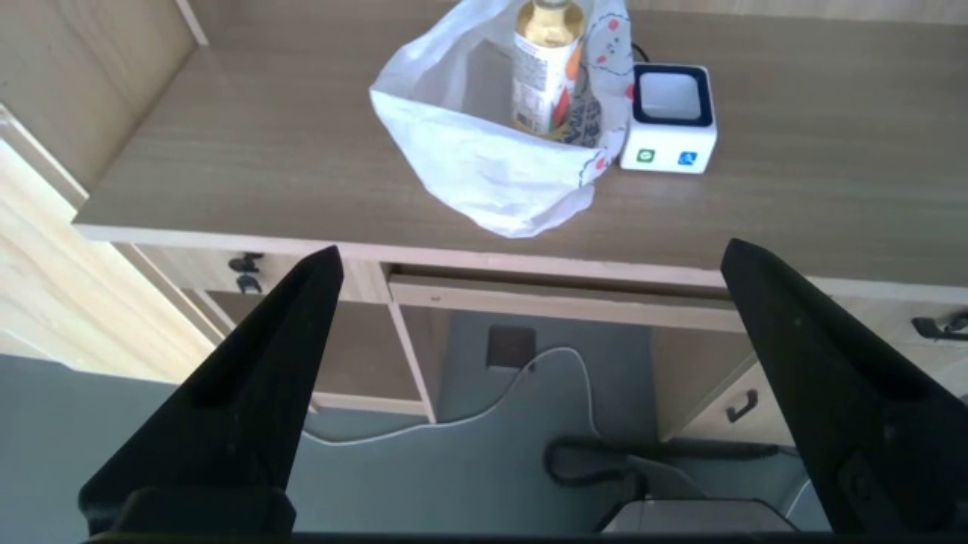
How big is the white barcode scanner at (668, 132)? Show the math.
Real size ≈ 12.2 cm
Edge pixels: (666, 171), (674, 66)
Size in the image = √((674 - 666)² + (171 - 66)²) = 105 px
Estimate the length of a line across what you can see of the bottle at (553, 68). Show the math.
Real size ≈ 6.7 cm
Edge pixels: (514, 64), (577, 71)
Size in the image = √((577 - 514)² + (71 - 64)²) = 63 px
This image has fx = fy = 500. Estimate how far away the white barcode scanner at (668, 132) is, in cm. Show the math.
Distance = focal length · real size / size in the image = 500 · 12.2 / 105 = 58.1 cm
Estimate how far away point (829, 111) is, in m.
0.624
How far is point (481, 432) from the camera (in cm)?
111.7
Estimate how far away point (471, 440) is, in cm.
110.9
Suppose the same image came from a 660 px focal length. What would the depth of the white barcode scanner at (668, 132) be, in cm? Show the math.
Distance = focal length · real size / size in the image = 660 · 12.2 / 105 = 76.7 cm
